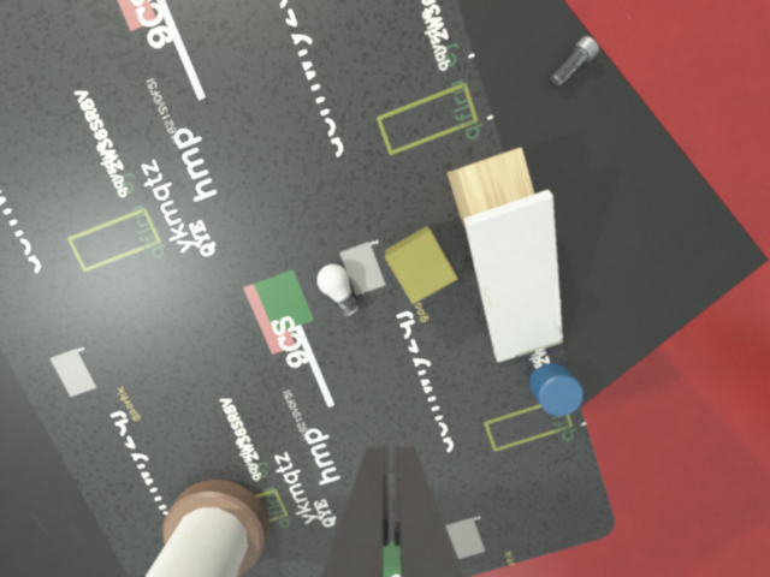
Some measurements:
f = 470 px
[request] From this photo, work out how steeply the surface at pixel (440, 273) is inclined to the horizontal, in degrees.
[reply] 0
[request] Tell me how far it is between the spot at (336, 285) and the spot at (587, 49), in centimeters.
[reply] 24.4
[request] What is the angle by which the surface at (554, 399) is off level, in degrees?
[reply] 0
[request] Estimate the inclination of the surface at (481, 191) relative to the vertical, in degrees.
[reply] 90
